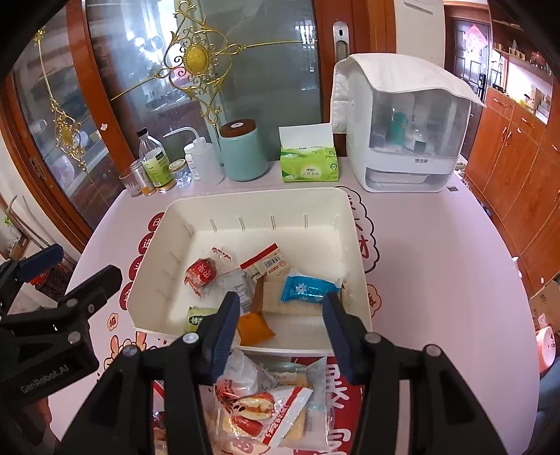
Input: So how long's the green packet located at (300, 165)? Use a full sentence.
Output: At its longest, the green packet located at (300, 165) measures roughly 12.5 cm.
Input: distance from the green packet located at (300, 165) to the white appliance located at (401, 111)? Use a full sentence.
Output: The estimated distance from the white appliance located at (401, 111) to the green packet located at (300, 165) is 24.5 cm.
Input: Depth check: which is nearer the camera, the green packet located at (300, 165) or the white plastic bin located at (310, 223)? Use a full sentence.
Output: Out of the green packet located at (300, 165) and the white plastic bin located at (310, 223), closest to the camera is the white plastic bin.
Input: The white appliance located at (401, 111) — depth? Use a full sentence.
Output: The image puts the white appliance located at (401, 111) at a depth of 29.3 cm.
